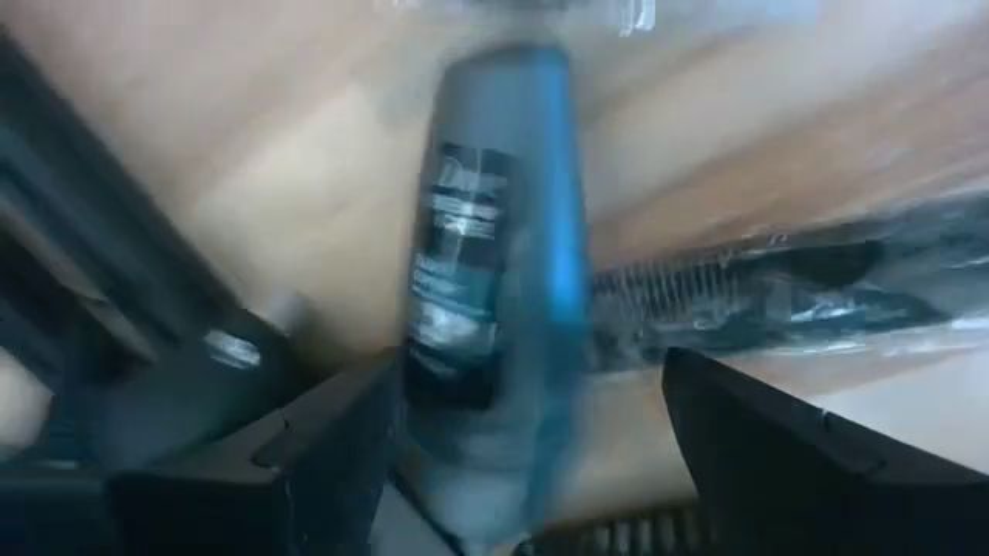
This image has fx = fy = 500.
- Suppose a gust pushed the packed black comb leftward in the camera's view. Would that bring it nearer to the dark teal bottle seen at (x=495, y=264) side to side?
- yes
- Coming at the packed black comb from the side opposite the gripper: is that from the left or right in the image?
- right
